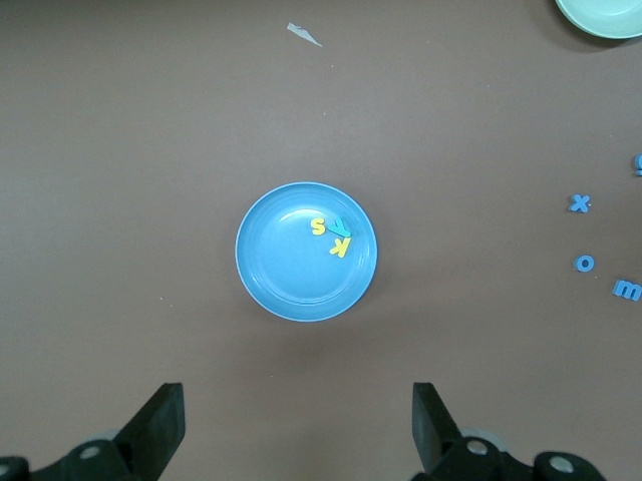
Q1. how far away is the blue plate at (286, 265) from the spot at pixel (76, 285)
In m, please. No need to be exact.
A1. 0.32

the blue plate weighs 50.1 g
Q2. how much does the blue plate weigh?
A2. 50.1 g

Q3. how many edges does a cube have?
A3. 12 edges

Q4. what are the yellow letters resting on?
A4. they're resting on the round blue plate.

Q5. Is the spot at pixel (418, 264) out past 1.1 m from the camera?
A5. Nope.

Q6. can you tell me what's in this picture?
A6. a robot's black gripper fingers point toward a blue plate holding a few small colourful letters on a grey-brown surface, with some blue letters off to the right and part of a pale green dish in the top corner.

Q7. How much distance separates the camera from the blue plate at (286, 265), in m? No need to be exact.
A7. 0.56

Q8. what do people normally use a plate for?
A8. it's normally used for serving and eating food.

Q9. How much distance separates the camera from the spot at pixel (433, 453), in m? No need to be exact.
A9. 0.12

